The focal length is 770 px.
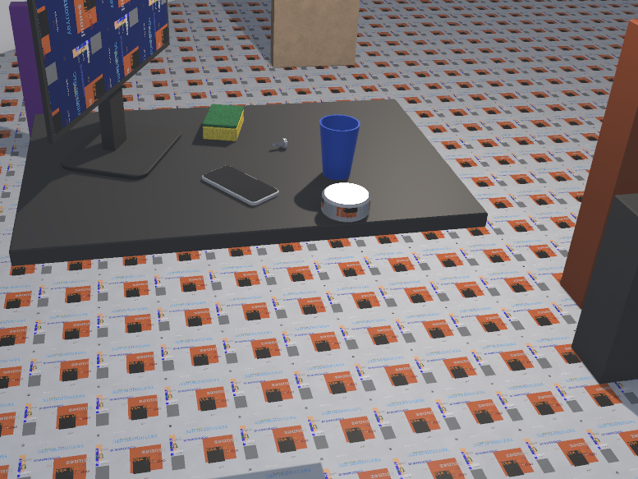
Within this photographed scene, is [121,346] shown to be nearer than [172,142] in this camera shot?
No

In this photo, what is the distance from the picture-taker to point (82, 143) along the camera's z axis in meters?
1.501

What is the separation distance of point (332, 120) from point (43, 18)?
21.21 inches

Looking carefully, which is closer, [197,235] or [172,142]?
[197,235]

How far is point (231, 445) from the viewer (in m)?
1.893

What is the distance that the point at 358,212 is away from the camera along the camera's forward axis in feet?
4.289

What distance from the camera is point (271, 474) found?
182.4cm

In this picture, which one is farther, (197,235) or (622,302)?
(622,302)

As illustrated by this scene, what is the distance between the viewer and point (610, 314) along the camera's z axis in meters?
2.063

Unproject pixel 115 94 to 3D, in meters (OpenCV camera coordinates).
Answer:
(-0.380, -0.270, 1.443)

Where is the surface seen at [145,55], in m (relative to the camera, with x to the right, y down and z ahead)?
(-0.343, -0.364, 1.531)

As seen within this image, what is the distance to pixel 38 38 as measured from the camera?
1133 mm

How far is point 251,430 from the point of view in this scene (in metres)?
1.940

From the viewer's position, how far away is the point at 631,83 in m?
2.097

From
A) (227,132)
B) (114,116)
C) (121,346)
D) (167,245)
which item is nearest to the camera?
(167,245)

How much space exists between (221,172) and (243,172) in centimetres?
4.1

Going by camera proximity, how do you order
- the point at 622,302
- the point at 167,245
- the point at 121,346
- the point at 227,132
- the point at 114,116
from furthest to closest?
1. the point at 121,346
2. the point at 622,302
3. the point at 227,132
4. the point at 114,116
5. the point at 167,245

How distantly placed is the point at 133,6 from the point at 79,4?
21.5 cm

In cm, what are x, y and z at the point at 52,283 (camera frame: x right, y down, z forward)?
(-83.2, 13.6, 242.1)

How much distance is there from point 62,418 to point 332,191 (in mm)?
1045

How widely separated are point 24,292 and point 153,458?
0.814 m

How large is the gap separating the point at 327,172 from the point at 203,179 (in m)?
0.229

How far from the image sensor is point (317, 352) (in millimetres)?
2204
